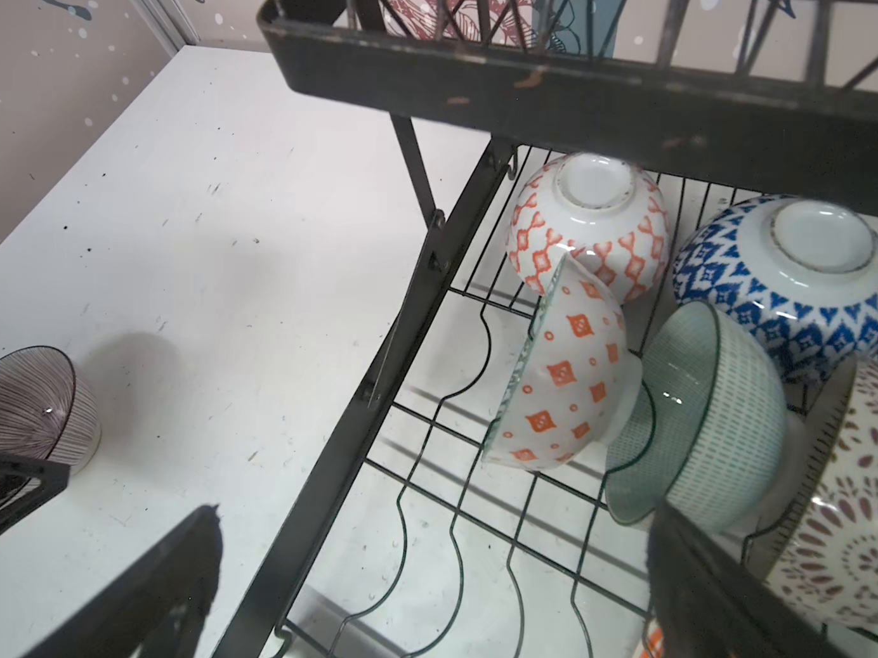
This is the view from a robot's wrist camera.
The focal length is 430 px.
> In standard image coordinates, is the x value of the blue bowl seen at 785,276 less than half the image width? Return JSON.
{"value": "no"}
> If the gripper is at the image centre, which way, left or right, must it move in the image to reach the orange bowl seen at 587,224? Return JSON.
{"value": "right"}
